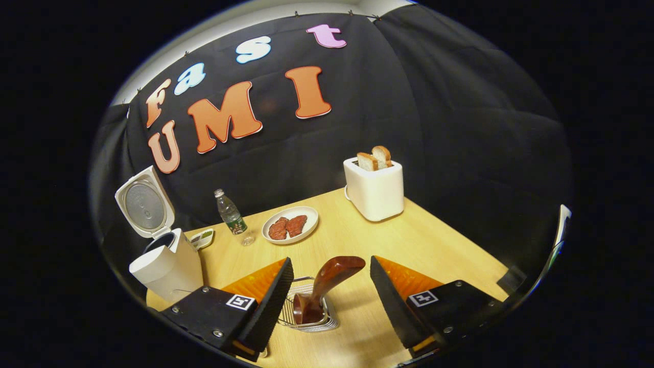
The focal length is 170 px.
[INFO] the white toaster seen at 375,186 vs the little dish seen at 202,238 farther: The little dish.
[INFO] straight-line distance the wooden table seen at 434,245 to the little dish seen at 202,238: 863 mm.
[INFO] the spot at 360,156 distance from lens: 447 mm.
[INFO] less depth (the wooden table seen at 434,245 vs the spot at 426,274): The spot at 426,274.
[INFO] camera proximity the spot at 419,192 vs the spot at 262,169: The spot at 262,169.
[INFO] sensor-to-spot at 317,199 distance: 687 mm.
